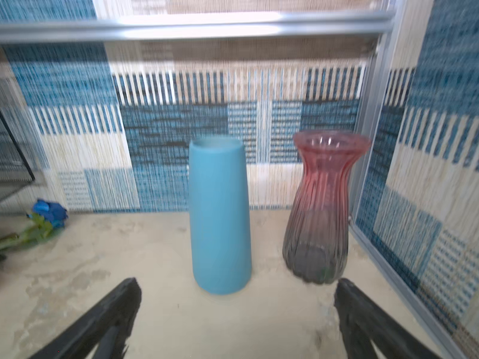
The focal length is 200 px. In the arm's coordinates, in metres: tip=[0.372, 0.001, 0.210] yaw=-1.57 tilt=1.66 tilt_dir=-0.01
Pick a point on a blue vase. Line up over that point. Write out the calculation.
Blue vase: at (219, 217)
Spot straight below the gripper: below the picture
Offset right in the picture: about -0.020 m
Offset up in the picture: about 0.156 m
Picture right, in the arm's axes = (cos(yaw), sin(yaw)) = (cos(-1.57), sin(-1.57)) = (0.001, -1.000)
Picture up, in the arm's axes = (-sin(yaw), cos(yaw)) = (1.000, 0.001)
Move = offset right * picture right + offset up * picture up = -0.020 * (0.001, -1.000) + 0.156 * (1.000, 0.001) = (0.156, 0.020) m
New position = tip + move = (0.372, 0.001) + (0.156, 0.020) = (0.528, 0.021) m
Length of the move = sqrt(0.156^2 + 0.020^2) = 0.157 m
Lined up already (within 0.02 m)? 0.157 >= 0.02, so no
